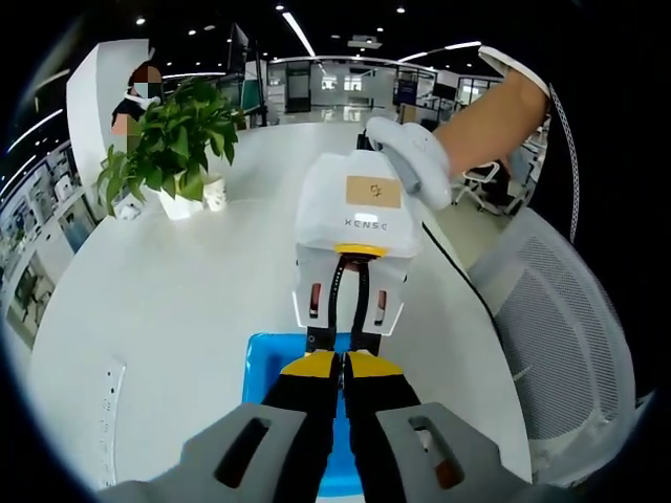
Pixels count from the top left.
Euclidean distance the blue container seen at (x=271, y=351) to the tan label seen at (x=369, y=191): 21.3cm
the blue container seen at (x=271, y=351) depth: 22.8cm
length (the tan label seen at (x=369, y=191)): 2.5cm
